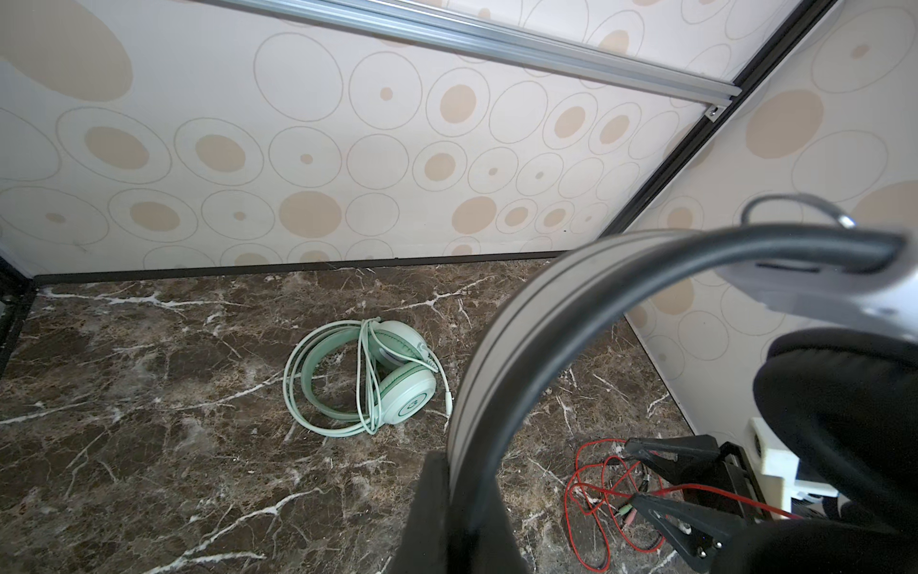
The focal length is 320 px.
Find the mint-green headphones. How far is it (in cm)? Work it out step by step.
Position in the image: (393, 349)
Endpoints: (284, 393), (438, 359)
Span in the image = sqrt((438 - 284)^2 + (393 - 359)^2) = 158 px
True span: about 24.4 cm
Distance = focal length * true span / span in the image = 320 * 24.4 / 158 = 49.4 cm
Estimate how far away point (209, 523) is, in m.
0.400
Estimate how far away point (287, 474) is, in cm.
44.9
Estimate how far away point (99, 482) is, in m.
0.393
